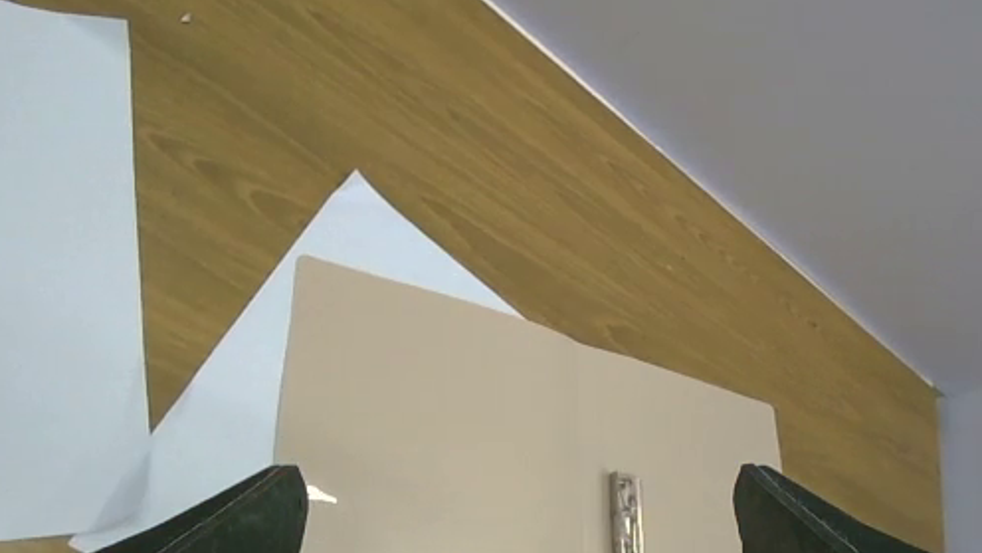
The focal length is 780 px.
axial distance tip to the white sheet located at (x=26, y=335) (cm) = 18.6
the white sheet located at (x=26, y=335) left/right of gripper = left
